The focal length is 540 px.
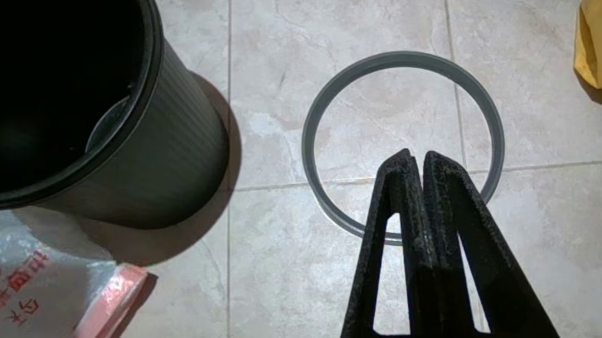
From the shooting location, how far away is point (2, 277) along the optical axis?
0.650 meters

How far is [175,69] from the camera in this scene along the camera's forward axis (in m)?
0.536

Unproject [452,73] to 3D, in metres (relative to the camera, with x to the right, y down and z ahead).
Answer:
(0.200, -0.127, 0.693)

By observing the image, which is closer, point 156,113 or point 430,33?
point 156,113

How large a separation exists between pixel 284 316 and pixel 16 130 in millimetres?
367

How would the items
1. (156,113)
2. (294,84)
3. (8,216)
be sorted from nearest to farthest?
(156,113), (8,216), (294,84)

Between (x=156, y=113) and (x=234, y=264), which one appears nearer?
(x=156, y=113)

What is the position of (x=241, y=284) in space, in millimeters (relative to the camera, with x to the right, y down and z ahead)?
(-72, 144, 676)

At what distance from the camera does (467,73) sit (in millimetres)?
689

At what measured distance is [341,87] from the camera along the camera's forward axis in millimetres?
718

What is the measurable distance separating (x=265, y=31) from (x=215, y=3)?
87 mm

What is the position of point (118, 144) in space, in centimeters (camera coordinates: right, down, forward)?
(-14.9, -2.0, 47.0)

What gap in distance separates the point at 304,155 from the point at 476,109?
0.759ft

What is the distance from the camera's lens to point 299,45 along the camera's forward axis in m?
0.747

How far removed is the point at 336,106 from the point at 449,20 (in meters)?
0.195

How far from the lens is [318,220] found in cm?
67.9

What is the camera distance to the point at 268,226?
69.0cm

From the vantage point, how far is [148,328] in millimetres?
683

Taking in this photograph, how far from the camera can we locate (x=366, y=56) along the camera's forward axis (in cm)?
72.5

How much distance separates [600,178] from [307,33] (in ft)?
1.419

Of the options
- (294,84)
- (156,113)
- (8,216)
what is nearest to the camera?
(156,113)

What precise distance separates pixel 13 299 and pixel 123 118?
329 millimetres

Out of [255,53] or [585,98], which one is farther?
[255,53]
